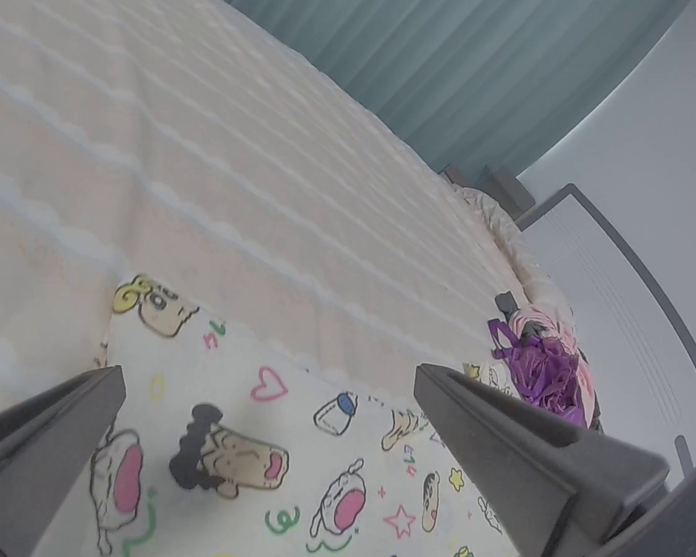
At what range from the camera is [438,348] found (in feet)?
1.310

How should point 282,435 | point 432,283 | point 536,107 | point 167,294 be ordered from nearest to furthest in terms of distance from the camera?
1. point 167,294
2. point 282,435
3. point 432,283
4. point 536,107

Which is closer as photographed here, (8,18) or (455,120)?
(8,18)

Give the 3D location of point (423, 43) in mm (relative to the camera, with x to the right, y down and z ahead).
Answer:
(371, -951, 1135)

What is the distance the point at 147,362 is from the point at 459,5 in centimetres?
154.7

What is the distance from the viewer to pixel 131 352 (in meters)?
0.127

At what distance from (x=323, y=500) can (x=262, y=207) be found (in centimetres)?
23.4

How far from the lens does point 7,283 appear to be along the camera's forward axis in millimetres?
96

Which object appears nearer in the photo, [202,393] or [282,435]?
[202,393]

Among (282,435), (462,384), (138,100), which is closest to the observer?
(462,384)

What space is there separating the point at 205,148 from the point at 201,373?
8.33 inches

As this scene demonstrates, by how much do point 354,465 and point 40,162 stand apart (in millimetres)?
281

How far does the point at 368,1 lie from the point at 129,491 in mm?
1457

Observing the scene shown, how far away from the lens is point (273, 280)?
0.245m

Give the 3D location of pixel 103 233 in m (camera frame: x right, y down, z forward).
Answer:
(-0.139, -0.021, 0.148)

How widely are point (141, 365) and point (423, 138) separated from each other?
160.8 cm

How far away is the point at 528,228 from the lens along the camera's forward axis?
1.562 meters

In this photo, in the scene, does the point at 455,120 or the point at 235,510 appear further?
the point at 455,120

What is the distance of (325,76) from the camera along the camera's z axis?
2.936 ft

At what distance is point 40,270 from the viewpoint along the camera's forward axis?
11.2cm

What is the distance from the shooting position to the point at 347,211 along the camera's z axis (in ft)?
1.362

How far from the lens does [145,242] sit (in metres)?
0.170

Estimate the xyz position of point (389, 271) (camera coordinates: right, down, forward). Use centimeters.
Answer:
(5.2, -0.8, 40.9)
